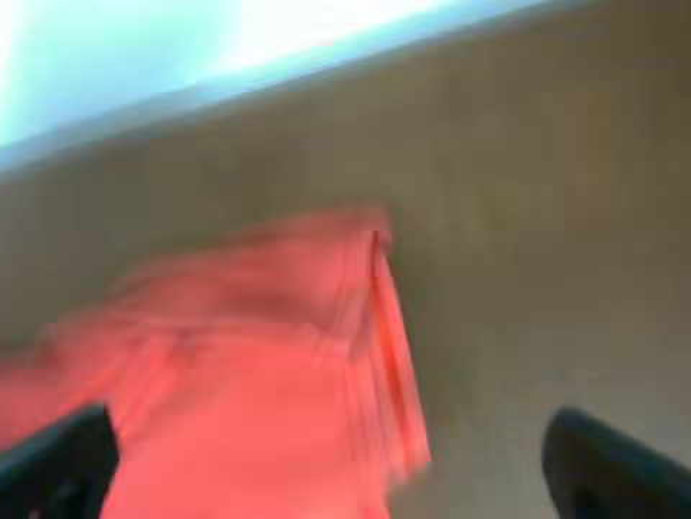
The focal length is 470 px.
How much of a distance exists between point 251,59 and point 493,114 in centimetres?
16.4

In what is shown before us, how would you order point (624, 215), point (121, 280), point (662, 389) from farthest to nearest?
point (121, 280), point (624, 215), point (662, 389)

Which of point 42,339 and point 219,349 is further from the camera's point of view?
point 42,339

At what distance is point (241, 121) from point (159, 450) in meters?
0.22

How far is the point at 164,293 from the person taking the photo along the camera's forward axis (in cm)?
30.1

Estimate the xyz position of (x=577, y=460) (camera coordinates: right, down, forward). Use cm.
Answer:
(4.2, 3.6, 8.4)

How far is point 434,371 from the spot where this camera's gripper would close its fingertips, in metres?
0.18

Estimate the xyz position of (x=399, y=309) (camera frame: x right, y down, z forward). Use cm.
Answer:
(3.1, 2.9, 27.3)

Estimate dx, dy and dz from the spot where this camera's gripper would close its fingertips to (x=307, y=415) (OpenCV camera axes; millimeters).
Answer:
(-19, 55, 173)

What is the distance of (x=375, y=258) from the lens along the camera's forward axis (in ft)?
0.93

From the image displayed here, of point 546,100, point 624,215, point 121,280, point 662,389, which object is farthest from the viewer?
point 121,280

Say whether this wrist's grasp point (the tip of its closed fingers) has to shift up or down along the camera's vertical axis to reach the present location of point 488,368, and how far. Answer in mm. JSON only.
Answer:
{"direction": "down", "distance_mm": 25}

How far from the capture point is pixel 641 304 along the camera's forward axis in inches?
9.91

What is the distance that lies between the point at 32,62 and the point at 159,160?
0.304 feet

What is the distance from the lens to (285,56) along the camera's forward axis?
0.32m

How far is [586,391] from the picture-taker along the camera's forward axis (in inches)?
9.72

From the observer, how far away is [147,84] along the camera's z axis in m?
0.32

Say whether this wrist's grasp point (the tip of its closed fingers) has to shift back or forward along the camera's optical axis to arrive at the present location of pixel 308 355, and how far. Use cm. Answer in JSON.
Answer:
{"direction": "forward", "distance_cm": 18.1}

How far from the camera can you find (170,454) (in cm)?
27.7

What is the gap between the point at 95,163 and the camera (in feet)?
1.10

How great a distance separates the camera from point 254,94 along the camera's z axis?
1.061 feet

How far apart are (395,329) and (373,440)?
2.45 inches

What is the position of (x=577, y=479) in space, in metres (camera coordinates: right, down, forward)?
(0.042, 0.039, 0.085)

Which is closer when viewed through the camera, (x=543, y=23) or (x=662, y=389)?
(x=662, y=389)

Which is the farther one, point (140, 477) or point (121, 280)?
point (121, 280)

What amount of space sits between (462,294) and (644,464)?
0.20 meters

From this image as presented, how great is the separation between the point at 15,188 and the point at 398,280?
0.30m
